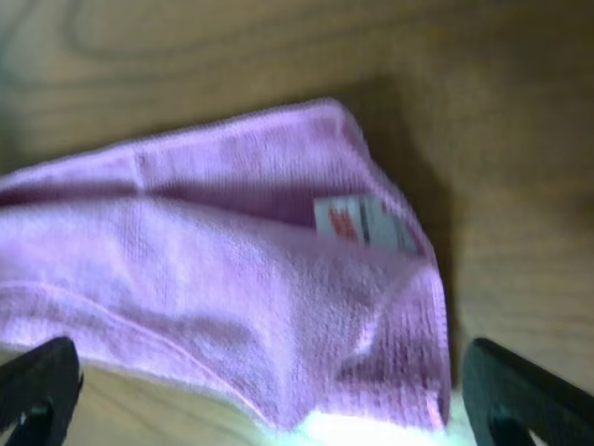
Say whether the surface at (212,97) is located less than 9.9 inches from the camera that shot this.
yes

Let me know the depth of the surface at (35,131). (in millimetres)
~259 millimetres

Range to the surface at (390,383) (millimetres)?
~150 millimetres

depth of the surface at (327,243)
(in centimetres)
~15.4 centimetres

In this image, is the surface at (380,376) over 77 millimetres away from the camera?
yes

